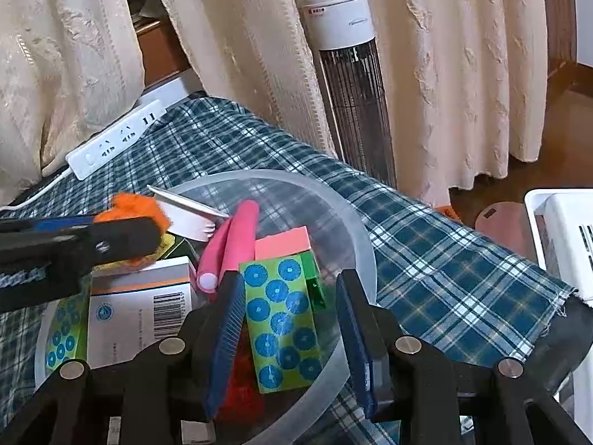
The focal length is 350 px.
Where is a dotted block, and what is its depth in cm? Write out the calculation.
Location: (279, 313)
Edges: (248, 328), (312, 318)
Size in pixels = sqrt((312 - 248)^2 + (328 - 318)^2) = 65 px
Physical size: about 2.8 cm
Depth = focal length * physical size / size in pixels = 350 * 2.8 / 65 = 15.1 cm
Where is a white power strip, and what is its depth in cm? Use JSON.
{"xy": [123, 133], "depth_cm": 49.9}
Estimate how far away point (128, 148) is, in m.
0.502
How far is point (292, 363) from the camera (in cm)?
13.3
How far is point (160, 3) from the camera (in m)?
0.536
